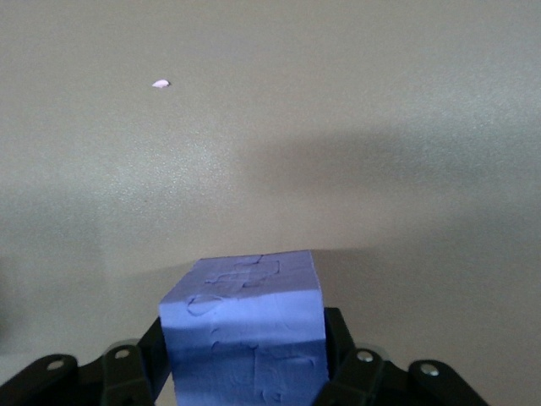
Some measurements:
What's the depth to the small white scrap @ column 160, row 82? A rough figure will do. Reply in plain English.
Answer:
It's roughly 0.17 metres from the lens.
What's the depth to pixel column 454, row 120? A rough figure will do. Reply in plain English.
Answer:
It's roughly 0.17 metres from the lens.
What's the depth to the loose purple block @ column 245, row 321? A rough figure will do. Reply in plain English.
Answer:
It's roughly 0.12 metres from the lens.
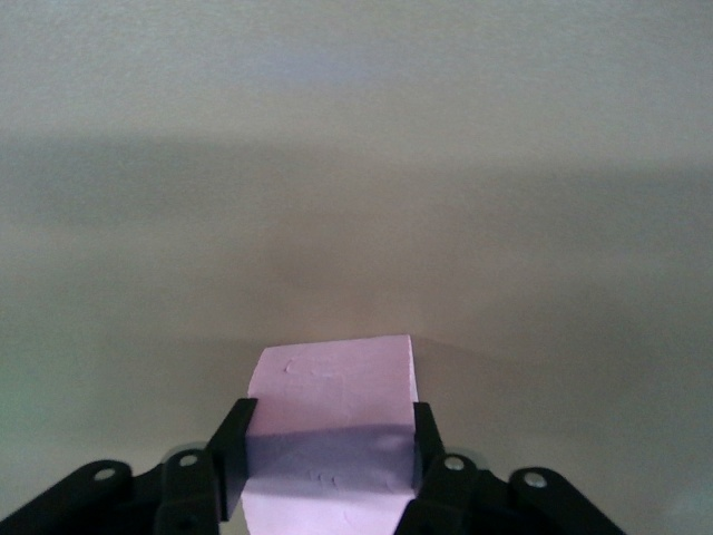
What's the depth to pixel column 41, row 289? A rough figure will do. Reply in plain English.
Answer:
It's roughly 0.18 metres from the lens.
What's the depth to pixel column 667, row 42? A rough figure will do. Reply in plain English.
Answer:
It's roughly 0.13 metres from the lens.
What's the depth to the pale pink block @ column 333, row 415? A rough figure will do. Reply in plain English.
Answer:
It's roughly 0.14 metres from the lens.
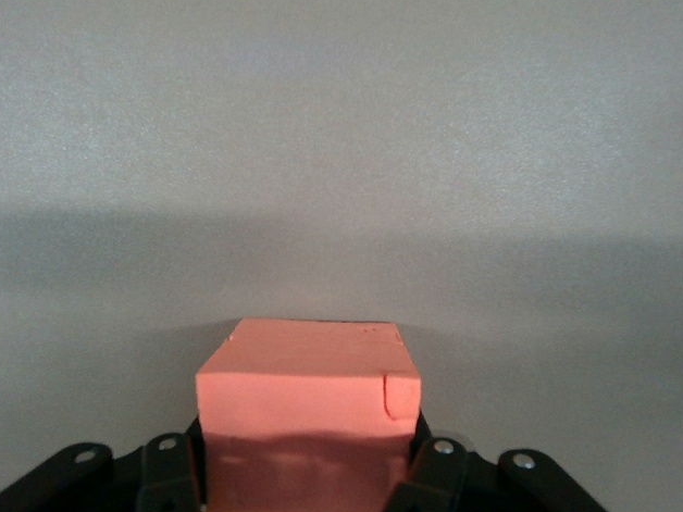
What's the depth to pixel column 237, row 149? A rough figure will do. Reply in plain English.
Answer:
It's roughly 0.16 metres from the lens.
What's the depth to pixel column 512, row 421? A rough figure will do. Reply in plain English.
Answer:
It's roughly 0.18 metres from the lens.
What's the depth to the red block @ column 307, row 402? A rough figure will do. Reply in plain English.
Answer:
It's roughly 0.11 metres from the lens.
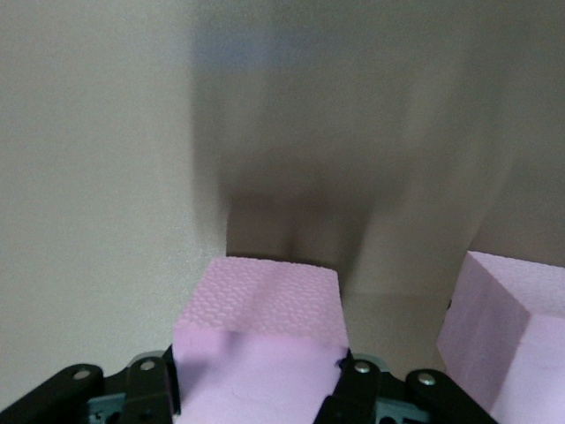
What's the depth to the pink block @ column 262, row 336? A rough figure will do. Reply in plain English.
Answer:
It's roughly 0.11 metres from the lens.
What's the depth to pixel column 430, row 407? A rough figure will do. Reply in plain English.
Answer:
It's roughly 0.10 metres from the lens.
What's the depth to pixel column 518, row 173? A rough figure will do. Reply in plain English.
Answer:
It's roughly 0.17 metres from the lens.
